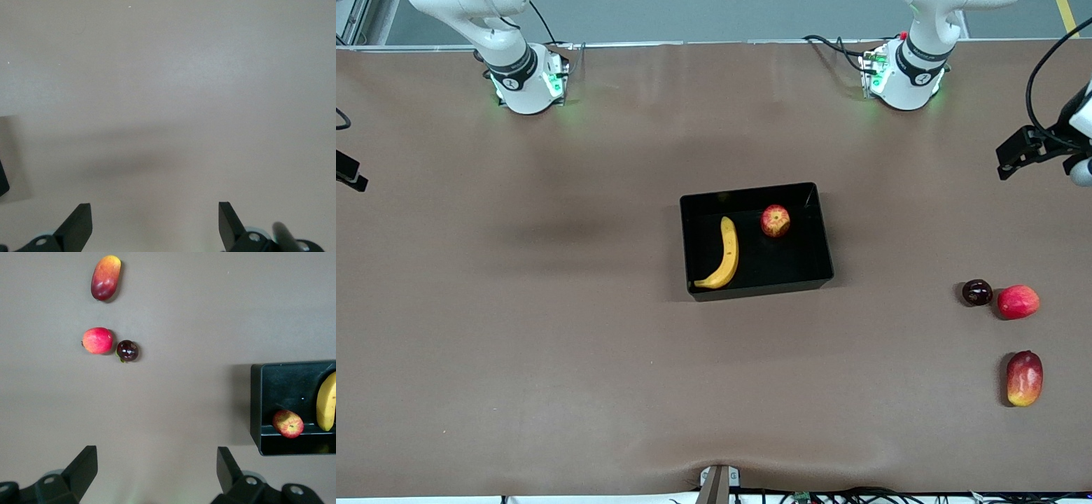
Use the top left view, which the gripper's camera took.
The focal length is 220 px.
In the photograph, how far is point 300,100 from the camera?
0.572 m

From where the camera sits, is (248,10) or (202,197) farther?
(202,197)

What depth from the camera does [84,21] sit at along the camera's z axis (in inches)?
21.99

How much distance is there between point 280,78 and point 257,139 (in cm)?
17.2

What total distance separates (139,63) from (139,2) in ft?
0.502

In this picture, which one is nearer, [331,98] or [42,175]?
[331,98]

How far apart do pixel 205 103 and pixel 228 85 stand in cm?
7.7

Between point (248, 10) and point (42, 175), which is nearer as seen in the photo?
point (248, 10)

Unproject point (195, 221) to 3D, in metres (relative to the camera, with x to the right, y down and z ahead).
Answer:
(0.082, 0.286, 0.637)

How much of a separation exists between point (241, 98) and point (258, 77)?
2.74 inches

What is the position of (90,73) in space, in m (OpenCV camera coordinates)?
(-0.207, -0.140, 0.579)

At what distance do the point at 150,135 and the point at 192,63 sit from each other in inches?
8.78

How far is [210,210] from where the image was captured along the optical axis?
630 mm

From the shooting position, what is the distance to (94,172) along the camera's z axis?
62.3 centimetres

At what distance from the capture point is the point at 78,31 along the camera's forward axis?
563mm

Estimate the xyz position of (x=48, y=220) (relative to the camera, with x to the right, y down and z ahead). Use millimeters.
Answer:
(-365, 289, 653)

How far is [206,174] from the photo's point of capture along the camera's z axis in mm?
613

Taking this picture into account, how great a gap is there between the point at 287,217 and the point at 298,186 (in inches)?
3.89

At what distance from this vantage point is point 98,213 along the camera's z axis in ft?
2.111

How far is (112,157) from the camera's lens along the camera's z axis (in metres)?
0.614

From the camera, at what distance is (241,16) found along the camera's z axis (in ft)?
1.787
